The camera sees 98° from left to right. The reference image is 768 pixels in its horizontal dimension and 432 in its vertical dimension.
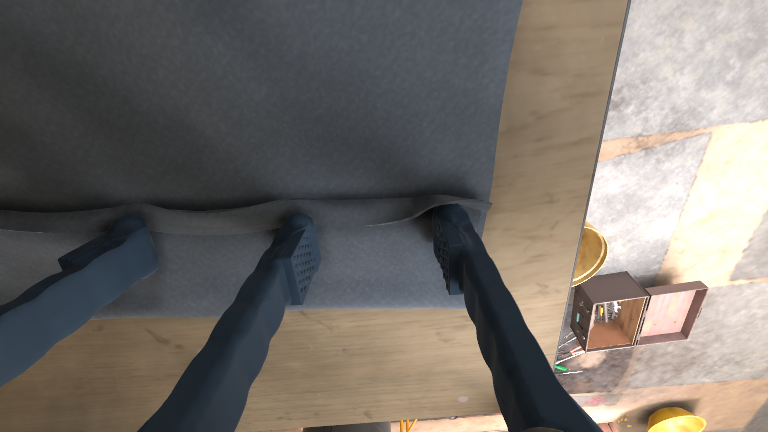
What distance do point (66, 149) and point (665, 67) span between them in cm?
149.2

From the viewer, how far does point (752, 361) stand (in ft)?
6.31

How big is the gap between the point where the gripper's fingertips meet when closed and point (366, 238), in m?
0.01

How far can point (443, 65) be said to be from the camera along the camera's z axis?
14.2cm

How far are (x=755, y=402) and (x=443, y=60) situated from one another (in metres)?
3.34

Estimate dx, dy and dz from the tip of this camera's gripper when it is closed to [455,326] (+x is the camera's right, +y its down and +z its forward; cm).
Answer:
(5.4, 6.5, 5.5)

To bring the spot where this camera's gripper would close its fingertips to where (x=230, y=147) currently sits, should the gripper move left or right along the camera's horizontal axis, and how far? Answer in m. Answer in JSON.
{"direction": "left", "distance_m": 0.069}

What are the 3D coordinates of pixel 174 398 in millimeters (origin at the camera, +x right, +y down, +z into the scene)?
(-52, 45, 84)

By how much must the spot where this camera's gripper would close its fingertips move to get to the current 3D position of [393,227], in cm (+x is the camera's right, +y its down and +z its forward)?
(1.0, -0.4, 0.9)

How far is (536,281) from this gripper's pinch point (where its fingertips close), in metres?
0.11

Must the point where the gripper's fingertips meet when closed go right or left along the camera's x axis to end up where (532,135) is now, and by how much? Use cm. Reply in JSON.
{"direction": "right", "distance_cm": 7.5}

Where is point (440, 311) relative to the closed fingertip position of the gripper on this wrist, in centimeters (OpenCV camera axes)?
(4.2, 5.3, 4.7)

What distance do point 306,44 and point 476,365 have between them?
0.788 ft

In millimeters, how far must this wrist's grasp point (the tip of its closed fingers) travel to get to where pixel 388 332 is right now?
92

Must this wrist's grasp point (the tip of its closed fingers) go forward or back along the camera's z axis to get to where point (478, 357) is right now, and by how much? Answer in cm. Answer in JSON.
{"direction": "forward", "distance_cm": 7.3}

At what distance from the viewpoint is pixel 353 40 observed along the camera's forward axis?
0.451 ft

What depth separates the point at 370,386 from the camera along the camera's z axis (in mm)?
269

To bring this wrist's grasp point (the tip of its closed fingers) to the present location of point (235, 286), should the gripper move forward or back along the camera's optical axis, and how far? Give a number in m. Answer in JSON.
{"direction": "forward", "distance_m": 0.029}

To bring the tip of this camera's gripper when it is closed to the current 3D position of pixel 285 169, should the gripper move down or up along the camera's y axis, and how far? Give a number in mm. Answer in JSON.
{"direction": "up", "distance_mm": 34}

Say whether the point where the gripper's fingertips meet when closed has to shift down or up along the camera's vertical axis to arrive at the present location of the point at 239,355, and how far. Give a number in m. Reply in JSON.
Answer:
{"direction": "down", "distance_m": 0.032}
